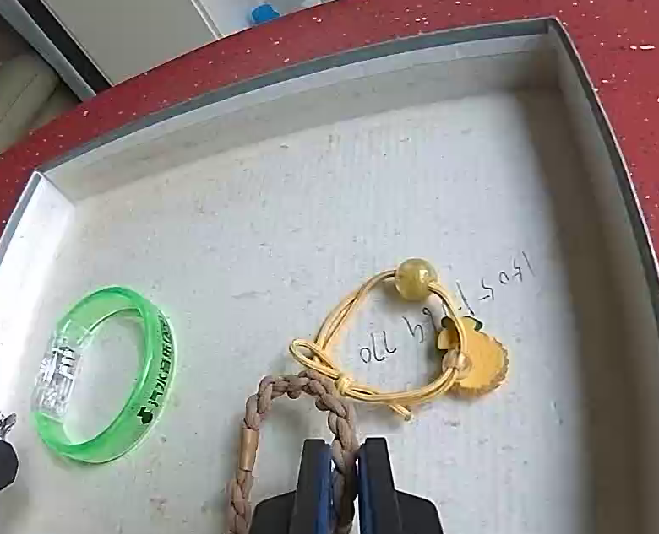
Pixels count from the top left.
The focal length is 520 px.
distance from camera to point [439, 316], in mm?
about 163 millimetres
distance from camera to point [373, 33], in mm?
about 283 millimetres
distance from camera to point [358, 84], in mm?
about 222 millimetres
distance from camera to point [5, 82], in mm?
about 838 millimetres
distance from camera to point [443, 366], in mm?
about 145 millimetres
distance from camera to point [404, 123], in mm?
about 221 millimetres
